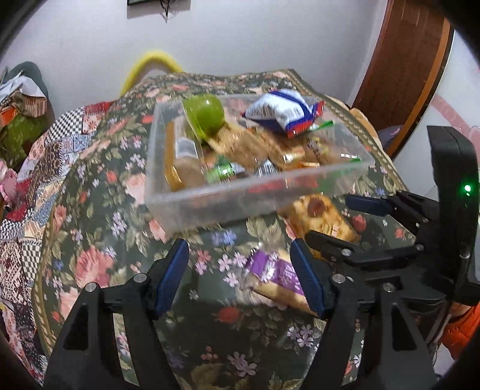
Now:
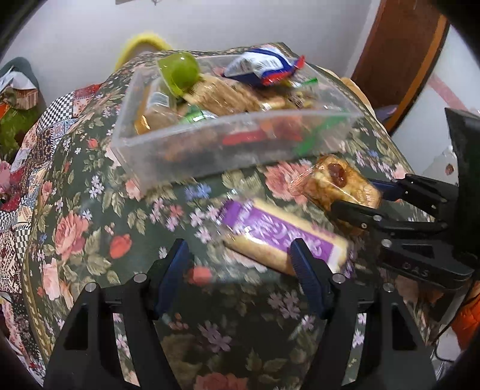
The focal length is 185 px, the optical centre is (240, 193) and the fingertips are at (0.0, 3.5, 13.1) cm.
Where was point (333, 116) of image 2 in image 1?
[348, 168]
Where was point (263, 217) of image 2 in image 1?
[287, 267]
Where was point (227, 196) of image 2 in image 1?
[254, 248]
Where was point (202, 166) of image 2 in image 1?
[227, 213]
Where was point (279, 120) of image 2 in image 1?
[301, 175]
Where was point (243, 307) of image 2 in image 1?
[266, 340]
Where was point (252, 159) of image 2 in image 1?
[272, 206]
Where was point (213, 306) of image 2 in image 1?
[240, 340]
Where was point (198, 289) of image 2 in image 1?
[227, 326]
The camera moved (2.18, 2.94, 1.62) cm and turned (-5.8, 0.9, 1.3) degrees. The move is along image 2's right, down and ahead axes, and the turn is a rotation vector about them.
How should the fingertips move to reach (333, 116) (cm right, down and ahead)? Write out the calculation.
In image 1: (348, 168)
Lens distortion: too large to triangulate
Estimated depth ≈ 15.5 cm
Right of the camera ≈ 9.2 cm
Down from the camera ≈ -7.7 cm
From the fingertips = (right, down, depth) - fingertips = (9.2, -7.7, 15.5) - (0.0, 3.5, 13.1) = (9.2, -11.2, 2.4) cm
Between the fingers? no
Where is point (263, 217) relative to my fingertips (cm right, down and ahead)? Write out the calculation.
In image 1: (287, 267)
Lens distortion: too large to triangulate
Estimated depth ≈ 13.7 cm
Right of the camera = (x - centre x) × depth / focal length = (263 - 240) × 13.7 / 185 = 1.7 cm
Down from the camera = (y - centre y) × depth / focal length = (217 - 193) × 13.7 / 185 = 1.8 cm
From the fingertips = (right, down, depth) - fingertips = (1.7, 1.8, 13.7) - (0.0, 3.5, 13.1) = (1.7, -1.7, 0.6) cm
Between the fingers? maybe
